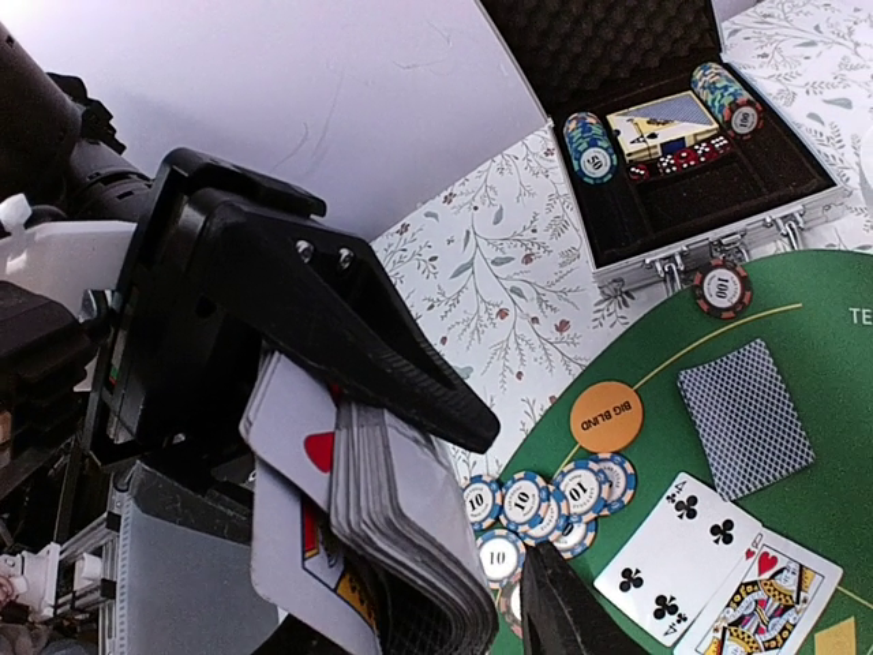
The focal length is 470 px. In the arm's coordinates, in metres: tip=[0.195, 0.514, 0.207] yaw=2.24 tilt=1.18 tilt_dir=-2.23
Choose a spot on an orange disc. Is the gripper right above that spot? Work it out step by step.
Orange disc: at (607, 410)
Spot straight below the gripper: (445, 562)
Gap right in the image ≈ 0.014 m
Gap up in the image ≈ 0.115 m
Image right, in the arm's axes = (cos(yaw), sin(yaw)) = (cos(2.24), sin(2.24)) = (-0.620, 0.784)
Image up, in the arm's axes = (-sin(yaw), cos(yaw)) = (-0.784, -0.620)
Move = gap right × image right + gap up × image up = 0.014 × (-0.620, 0.784) + 0.115 × (-0.784, -0.620) = (-0.099, -0.060) m
New position = tip + move = (0.195, 0.514) + (-0.099, -0.060) = (0.096, 0.454) m
Distance to move = √((-0.099)² + (-0.060)²) = 0.116 m
Lined up (within 0.02 m)? 0.116 ≥ 0.02, so no
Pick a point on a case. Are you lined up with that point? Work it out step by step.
Case: at (602, 57)
Spot straight below the gripper: (445, 562)
Gap right in the image ≈ 0.123 m
Gap up in the image ≈ 0.414 m
Image right, in the arm's axes = (cos(yaw), sin(yaw)) = (cos(2.24), sin(2.24)) = (-0.620, 0.784)
Image up, in the arm's axes = (-sin(yaw), cos(yaw)) = (-0.784, -0.620)
Move = gap right × image right + gap up × image up = 0.123 × (-0.620, 0.784) + 0.414 × (-0.784, -0.620) = (-0.401, -0.160) m
New position = tip + move = (0.195, 0.514) + (-0.401, -0.160) = (-0.206, 0.354) m
Distance to move = √((-0.401)² + (-0.160)²) = 0.432 m
Lined up (within 0.02 m)? 0.432 ≥ 0.02, so no
